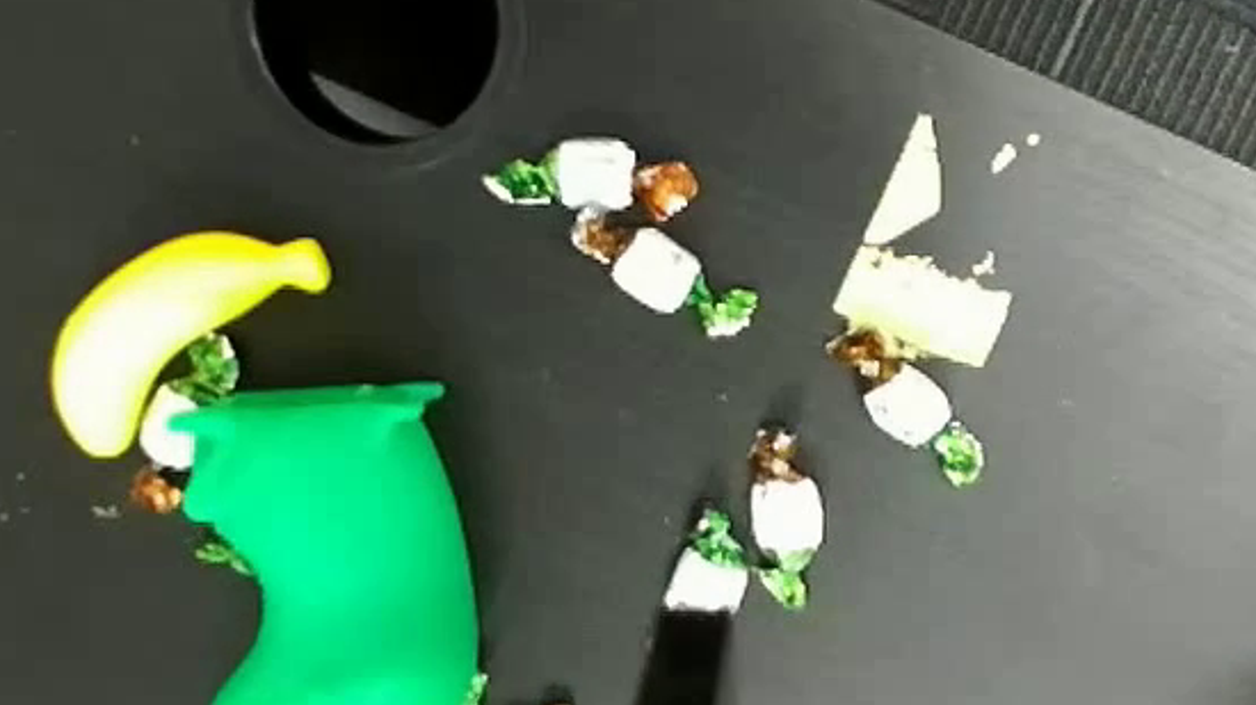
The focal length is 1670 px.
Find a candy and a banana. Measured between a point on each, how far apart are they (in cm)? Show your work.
Candy: at (160, 432), depth ≈ 51.7 cm
Banana: at (119, 331), depth ≈ 49.8 cm
Difference across the image ≈ 3.0 cm
Depth difference = 51.7 - 49.8 = 1.9 cm
Total distance = sqrt(difference across the image^2 + depth difference^2) = sqrt(3.0^2 + 1.9^2) = 3.6 cm
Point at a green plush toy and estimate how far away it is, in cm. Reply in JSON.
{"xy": [366, 569], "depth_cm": 48.4}
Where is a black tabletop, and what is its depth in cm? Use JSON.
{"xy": [1177, 409], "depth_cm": 52.1}
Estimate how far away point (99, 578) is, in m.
0.540
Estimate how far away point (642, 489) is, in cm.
53.1
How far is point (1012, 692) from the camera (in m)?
0.547
